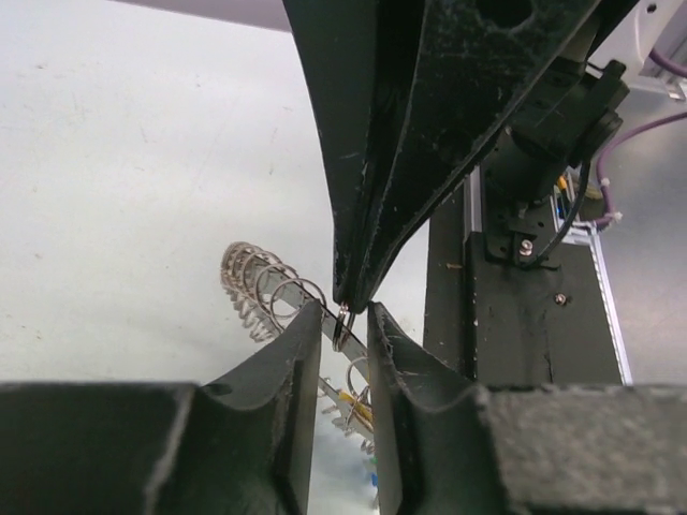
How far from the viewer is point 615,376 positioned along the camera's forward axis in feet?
1.102

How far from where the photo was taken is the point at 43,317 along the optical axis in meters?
0.315

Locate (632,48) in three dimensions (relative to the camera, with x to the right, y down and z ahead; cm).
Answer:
(20.3, -15.1, 29.5)

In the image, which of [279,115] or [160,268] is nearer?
[160,268]

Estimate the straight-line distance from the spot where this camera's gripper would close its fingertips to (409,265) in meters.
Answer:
0.242

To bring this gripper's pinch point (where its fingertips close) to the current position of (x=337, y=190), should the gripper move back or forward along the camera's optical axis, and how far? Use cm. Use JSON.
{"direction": "back", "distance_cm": 3.8}

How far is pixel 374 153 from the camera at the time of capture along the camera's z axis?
3.95 inches

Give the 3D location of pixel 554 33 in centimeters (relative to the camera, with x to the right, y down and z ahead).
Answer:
(3.0, -3.3, 6.1)

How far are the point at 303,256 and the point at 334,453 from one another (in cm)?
16.3

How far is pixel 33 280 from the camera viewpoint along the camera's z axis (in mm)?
332

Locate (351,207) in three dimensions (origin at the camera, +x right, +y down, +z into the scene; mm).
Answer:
(1, -14, 113)

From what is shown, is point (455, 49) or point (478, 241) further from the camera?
point (478, 241)

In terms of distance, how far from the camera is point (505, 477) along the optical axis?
3.1 cm

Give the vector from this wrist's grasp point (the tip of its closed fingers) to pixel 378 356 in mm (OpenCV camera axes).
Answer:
(9, 5, -51)

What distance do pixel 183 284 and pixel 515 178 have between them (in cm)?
31.8

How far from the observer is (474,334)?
0.348m

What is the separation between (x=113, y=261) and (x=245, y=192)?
0.131 m

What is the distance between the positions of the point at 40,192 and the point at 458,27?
0.435 meters

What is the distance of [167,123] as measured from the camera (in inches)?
17.69

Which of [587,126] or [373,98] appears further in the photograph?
[587,126]

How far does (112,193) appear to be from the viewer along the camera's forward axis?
0.389 metres

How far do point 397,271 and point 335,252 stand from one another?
9.91 inches

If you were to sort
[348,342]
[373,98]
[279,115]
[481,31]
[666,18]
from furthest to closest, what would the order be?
1. [279,115]
2. [666,18]
3. [348,342]
4. [373,98]
5. [481,31]

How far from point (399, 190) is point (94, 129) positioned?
17.65 inches

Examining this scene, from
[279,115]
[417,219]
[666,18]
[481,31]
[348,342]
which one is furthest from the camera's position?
[279,115]

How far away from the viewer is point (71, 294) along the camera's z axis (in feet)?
1.075

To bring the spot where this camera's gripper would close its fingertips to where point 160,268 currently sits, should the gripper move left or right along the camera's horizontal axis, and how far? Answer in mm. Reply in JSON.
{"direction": "left", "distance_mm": 154}
